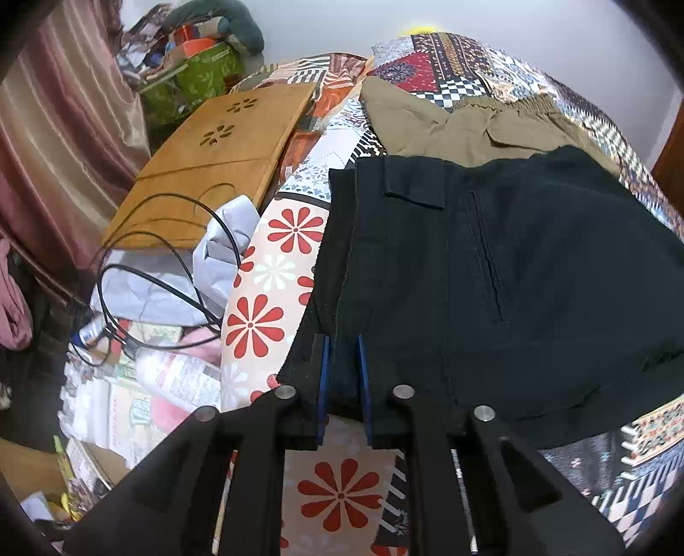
i need the depth for the point at 421,233
(A) 160 millimetres (B) 75 millimetres
A
Quick one: the point at 446,314 nearer the lens than the point at 493,222?
(A) No (B) Yes
B
Judge whether the point at 424,358 lies more than 200 millimetres away from the camera.
(A) No (B) Yes
A
